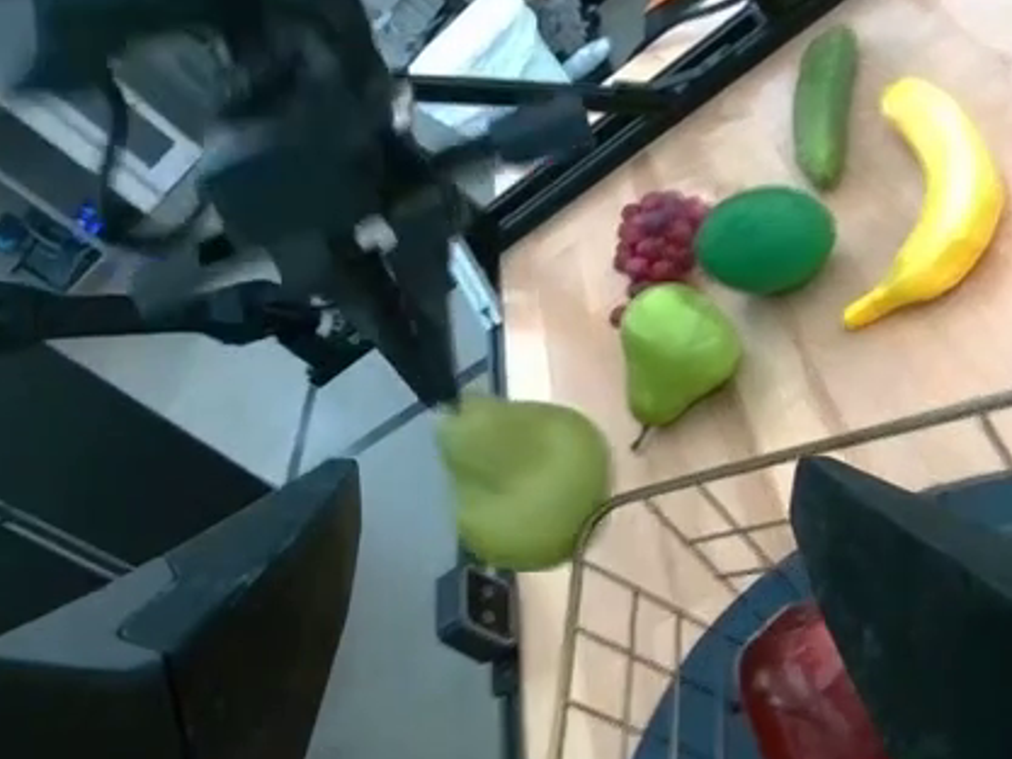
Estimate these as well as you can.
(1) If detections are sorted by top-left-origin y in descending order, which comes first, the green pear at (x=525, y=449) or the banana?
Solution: The green pear.
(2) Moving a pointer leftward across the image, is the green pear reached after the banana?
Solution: Yes.
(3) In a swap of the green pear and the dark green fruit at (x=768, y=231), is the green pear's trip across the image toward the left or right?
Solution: Right.
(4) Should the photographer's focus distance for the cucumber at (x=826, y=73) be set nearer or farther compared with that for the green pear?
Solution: Farther.
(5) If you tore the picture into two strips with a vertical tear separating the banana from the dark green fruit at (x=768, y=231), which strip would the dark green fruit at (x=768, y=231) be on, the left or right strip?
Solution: Left.
